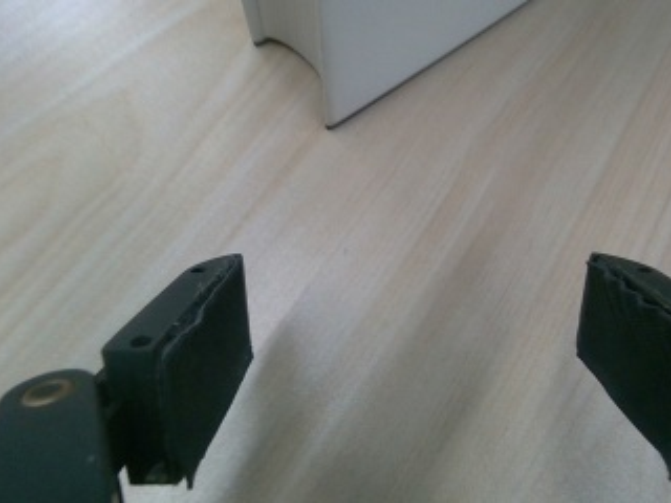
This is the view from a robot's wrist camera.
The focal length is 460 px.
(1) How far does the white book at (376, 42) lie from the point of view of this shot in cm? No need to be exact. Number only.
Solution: 14
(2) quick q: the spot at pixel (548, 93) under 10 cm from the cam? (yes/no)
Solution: No.
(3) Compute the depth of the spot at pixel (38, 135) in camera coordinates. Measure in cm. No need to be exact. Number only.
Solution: 15
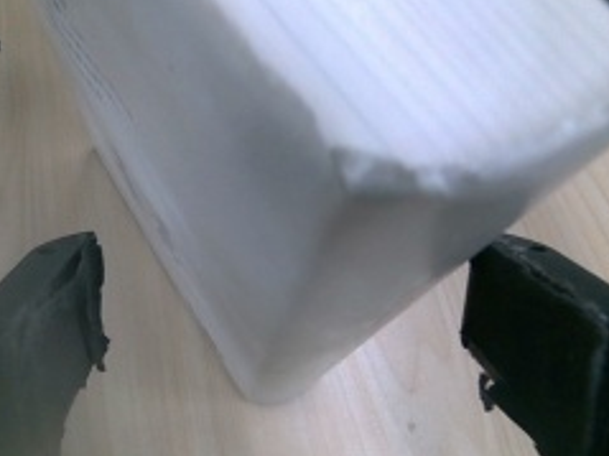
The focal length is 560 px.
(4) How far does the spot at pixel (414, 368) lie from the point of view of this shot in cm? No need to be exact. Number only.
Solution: 25
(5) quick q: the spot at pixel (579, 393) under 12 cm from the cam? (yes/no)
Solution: Yes.
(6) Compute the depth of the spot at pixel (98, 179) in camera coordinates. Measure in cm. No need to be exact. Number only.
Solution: 27
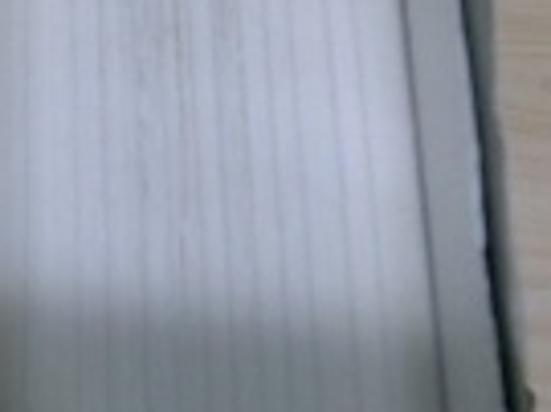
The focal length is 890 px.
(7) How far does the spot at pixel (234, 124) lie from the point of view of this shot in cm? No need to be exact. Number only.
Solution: 8
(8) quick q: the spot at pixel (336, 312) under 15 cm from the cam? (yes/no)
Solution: Yes.
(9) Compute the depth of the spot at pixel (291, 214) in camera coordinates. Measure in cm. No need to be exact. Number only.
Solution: 7
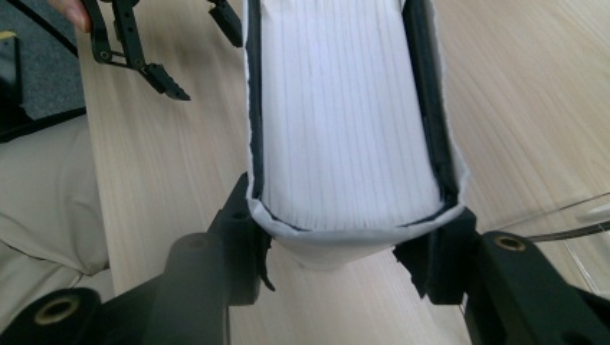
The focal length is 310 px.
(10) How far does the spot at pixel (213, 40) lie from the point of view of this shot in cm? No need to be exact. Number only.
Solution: 33
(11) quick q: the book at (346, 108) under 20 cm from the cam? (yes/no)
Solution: Yes.
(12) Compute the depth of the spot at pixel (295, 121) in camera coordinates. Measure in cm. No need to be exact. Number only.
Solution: 8
